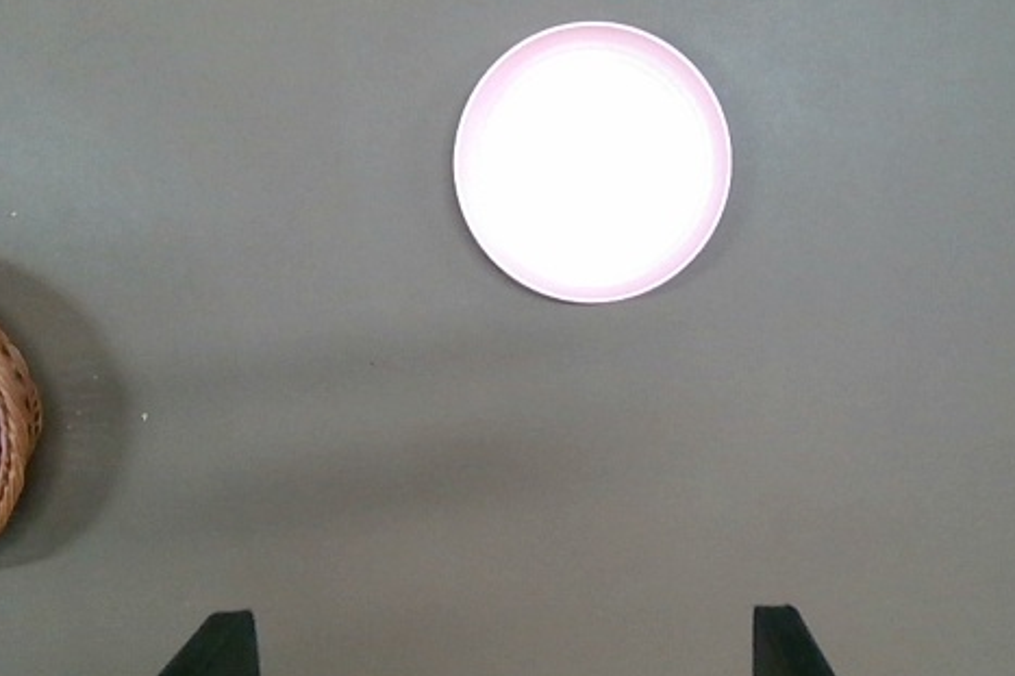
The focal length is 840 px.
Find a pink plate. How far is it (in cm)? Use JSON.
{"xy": [592, 144], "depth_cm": 60.4}
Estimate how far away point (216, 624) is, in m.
0.144
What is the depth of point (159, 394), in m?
0.646
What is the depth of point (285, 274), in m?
0.632
